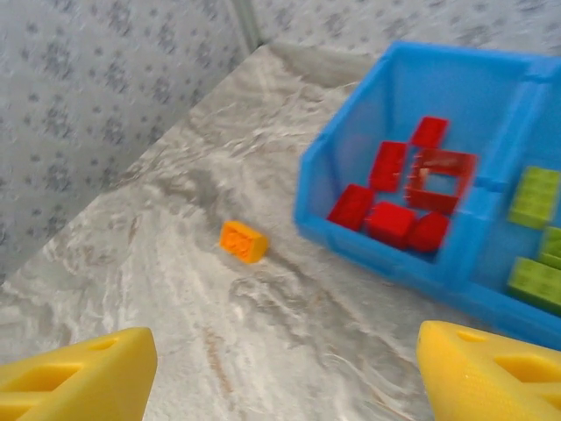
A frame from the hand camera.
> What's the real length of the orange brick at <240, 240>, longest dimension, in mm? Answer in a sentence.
The real-world length of the orange brick at <240, 240> comes to approximately 56 millimetres.
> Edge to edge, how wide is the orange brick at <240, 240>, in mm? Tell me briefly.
Measured across, the orange brick at <240, 240> comes to 36 millimetres.
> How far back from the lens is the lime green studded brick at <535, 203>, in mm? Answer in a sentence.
In this image, the depth of the lime green studded brick at <535, 203> is roughly 331 millimetres.
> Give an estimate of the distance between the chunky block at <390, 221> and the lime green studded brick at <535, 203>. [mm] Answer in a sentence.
Taking depth into account, the chunky block at <390, 221> and the lime green studded brick at <535, 203> are 140 millimetres apart.
